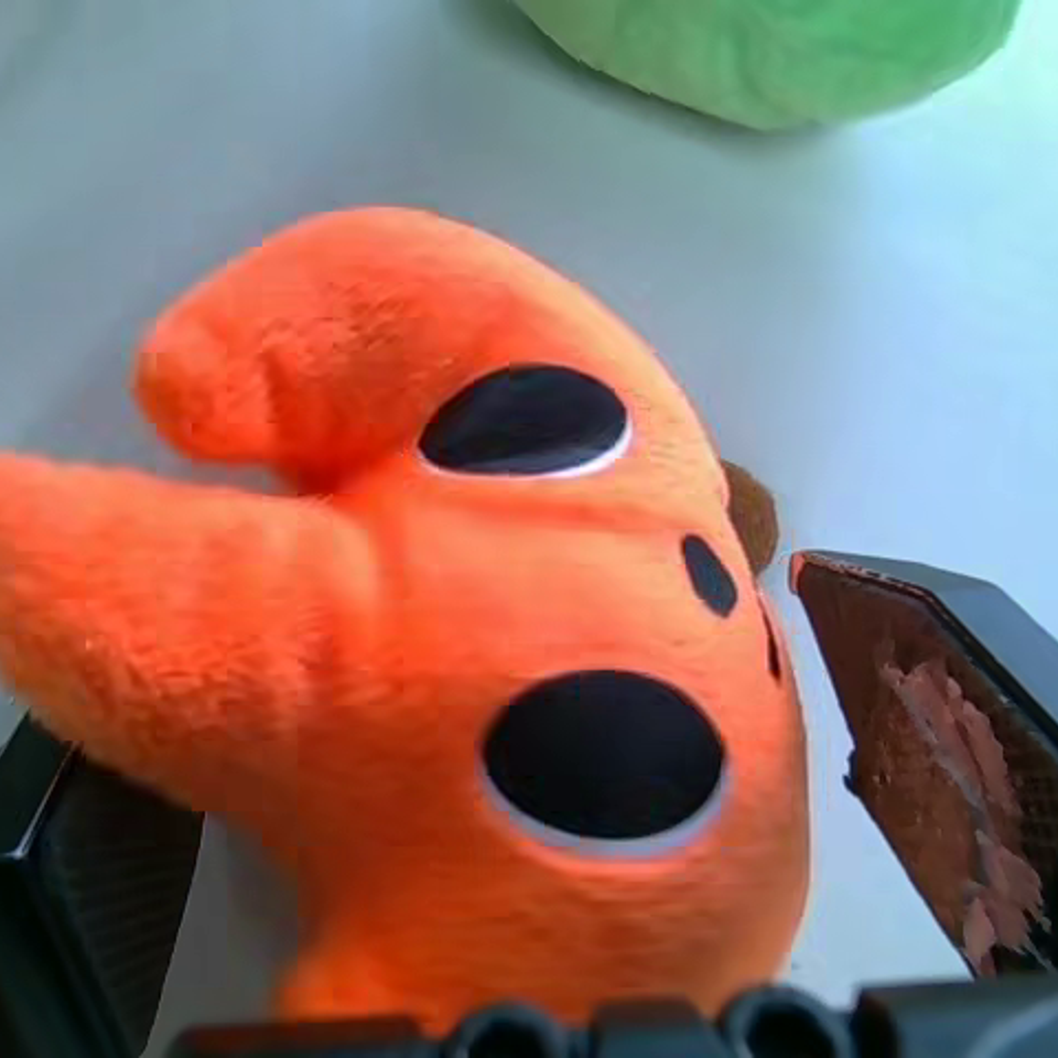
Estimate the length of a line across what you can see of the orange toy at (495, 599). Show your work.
Physical size ≈ 5.5 cm
Edge pixels: (228, 817), (704, 431)
Apparent size = √((704 − 228)² + (817 − 431)²) = 613 px
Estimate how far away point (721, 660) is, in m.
0.069
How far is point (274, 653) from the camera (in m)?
0.064
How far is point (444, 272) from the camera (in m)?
0.086
